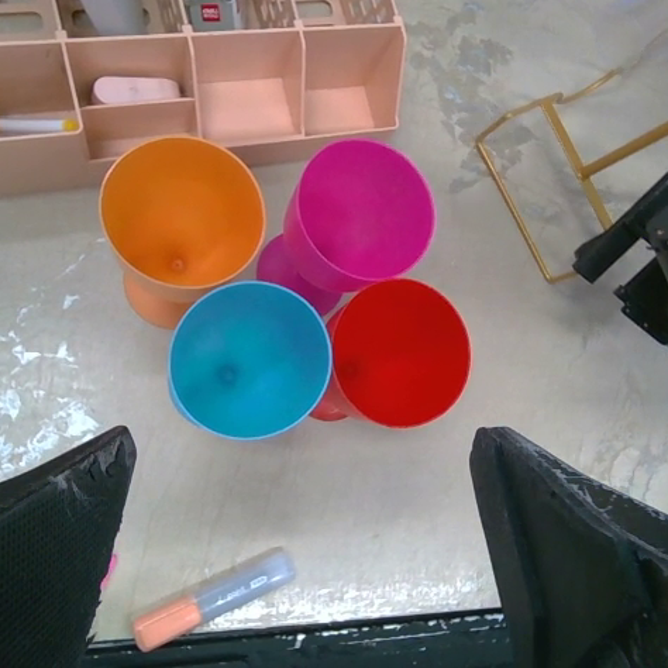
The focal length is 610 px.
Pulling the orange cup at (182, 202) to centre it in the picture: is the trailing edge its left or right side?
left
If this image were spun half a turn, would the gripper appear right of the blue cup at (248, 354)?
no
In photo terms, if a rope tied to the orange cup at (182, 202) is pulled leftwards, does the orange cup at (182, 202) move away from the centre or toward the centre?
away from the centre
